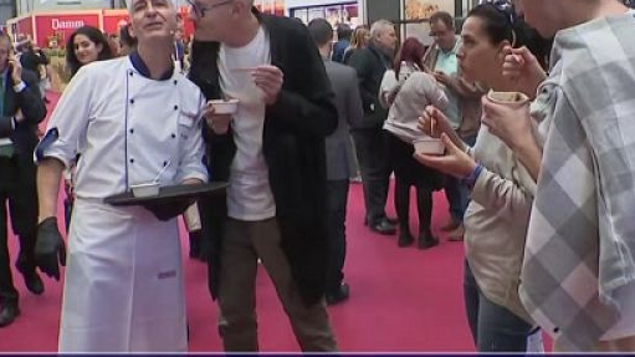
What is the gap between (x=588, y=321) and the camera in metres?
1.41

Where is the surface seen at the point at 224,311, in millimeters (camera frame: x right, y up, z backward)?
(-291, -417, -2711)

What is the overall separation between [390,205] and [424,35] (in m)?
3.93

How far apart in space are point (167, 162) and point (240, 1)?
0.50 m

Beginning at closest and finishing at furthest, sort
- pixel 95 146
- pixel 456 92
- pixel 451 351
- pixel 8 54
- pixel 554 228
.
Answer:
pixel 554 228 → pixel 95 146 → pixel 451 351 → pixel 8 54 → pixel 456 92

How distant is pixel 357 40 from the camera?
23.5ft

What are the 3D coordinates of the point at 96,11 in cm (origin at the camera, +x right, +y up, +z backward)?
(-524, 396, -2045)

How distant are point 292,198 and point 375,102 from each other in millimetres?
3677

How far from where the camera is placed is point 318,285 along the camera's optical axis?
266 cm

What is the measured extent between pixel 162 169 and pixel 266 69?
0.40 metres

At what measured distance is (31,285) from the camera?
5.01 m

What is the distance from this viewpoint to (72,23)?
2103cm

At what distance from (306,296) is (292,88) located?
25.3 inches

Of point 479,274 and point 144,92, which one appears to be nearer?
point 479,274

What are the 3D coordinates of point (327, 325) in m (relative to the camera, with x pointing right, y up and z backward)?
(0.03, -0.47, -2.75)

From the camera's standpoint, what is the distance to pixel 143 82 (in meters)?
2.38

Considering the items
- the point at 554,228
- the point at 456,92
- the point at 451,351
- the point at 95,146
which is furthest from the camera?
the point at 456,92

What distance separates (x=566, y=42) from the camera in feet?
4.39

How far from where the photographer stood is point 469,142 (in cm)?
543

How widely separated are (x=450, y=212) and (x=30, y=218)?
9.36ft

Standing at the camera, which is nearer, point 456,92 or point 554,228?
point 554,228

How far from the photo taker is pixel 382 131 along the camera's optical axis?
613cm
